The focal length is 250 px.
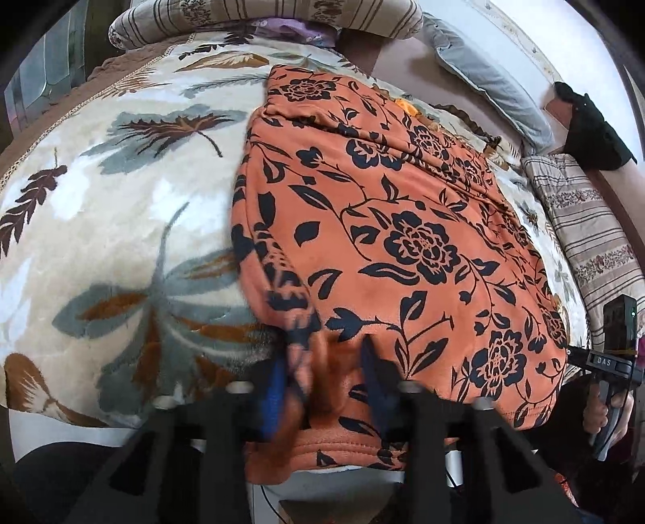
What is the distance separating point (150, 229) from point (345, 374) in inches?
5.78

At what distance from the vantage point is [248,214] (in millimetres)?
142

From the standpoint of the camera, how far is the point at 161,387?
98 millimetres

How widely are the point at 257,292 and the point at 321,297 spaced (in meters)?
0.036

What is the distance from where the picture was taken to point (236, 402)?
0.070m

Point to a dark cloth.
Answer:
[593, 125]

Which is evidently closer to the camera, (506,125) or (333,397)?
(333,397)

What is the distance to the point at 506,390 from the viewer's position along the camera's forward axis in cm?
16.5

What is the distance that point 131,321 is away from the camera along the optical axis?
0.101 m

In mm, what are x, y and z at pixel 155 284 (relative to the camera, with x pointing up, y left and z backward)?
(-4, 92, -115)

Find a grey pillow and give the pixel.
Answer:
(483,72)

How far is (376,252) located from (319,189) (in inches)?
2.49

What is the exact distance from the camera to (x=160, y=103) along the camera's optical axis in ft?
0.629

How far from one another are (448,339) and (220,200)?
0.187 meters

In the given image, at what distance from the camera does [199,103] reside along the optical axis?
0.208 m

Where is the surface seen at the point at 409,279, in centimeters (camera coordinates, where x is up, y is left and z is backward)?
(-0.2, -6.2, -16.7)

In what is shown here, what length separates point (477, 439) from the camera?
5.1 cm

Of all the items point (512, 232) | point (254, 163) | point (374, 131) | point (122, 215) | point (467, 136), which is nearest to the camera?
point (122, 215)

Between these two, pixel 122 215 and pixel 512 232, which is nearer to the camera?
pixel 122 215
